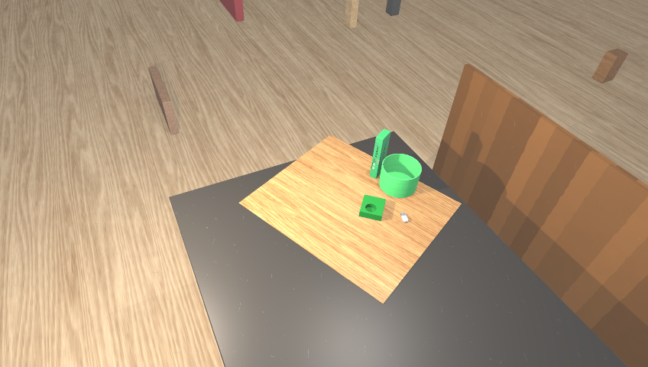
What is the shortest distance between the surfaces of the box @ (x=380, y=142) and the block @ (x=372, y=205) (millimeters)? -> 91 millimeters.
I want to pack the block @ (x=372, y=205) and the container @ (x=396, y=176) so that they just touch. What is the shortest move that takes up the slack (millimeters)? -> 37 millimeters.
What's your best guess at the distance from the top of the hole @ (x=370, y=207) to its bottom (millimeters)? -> 14 millimeters.
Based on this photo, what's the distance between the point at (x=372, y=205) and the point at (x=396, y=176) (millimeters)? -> 159 millimeters.
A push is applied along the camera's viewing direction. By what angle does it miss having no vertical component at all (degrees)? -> 44°.
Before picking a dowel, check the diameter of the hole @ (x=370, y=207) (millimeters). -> 30 millimeters.
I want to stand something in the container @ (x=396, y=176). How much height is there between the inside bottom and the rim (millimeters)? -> 69 millimeters.
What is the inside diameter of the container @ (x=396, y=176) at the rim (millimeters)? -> 106 millimeters.
